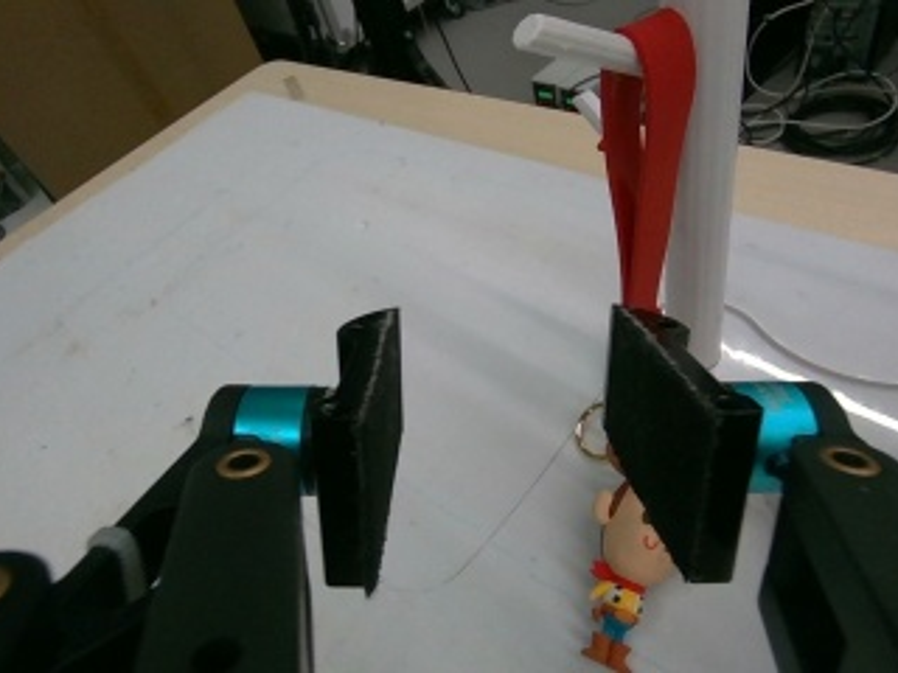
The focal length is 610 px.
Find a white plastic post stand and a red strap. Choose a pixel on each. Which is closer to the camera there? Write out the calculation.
White plastic post stand: pixel (548, 35), depth ≈ 12.1 cm
Red strap: pixel (638, 158), depth ≈ 15.5 cm
Depths: 12.1 < 15.5
Closer: white plastic post stand
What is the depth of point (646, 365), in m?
0.092
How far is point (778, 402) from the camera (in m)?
0.080
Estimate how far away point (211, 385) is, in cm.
32.0
